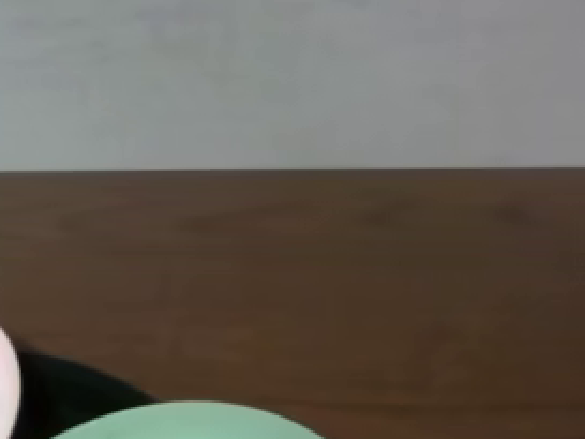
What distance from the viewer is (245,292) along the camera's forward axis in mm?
447

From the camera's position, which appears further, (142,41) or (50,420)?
(142,41)

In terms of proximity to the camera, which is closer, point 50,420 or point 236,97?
point 50,420

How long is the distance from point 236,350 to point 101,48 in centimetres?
29.7

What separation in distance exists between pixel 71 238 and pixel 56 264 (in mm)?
36

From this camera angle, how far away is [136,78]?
56.8 centimetres

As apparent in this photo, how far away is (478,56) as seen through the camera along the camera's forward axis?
55.2cm

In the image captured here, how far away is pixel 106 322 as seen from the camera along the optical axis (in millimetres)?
418

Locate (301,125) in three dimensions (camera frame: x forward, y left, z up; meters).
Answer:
(0.579, -0.004, 0.075)

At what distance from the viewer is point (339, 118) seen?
1.887ft

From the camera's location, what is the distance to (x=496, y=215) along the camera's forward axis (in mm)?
527

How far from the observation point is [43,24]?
1.812 feet

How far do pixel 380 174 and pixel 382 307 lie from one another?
0.590 ft

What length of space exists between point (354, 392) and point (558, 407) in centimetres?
9.3

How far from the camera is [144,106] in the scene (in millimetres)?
579

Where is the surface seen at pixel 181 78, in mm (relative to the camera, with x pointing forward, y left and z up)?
(567, 91, 115)

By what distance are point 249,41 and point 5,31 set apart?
0.206 m

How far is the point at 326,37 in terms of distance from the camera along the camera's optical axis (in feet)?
1.799

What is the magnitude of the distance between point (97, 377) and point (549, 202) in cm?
34.4

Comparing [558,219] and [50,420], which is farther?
[558,219]

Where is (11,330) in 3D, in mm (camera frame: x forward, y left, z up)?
(409, 175, -70)
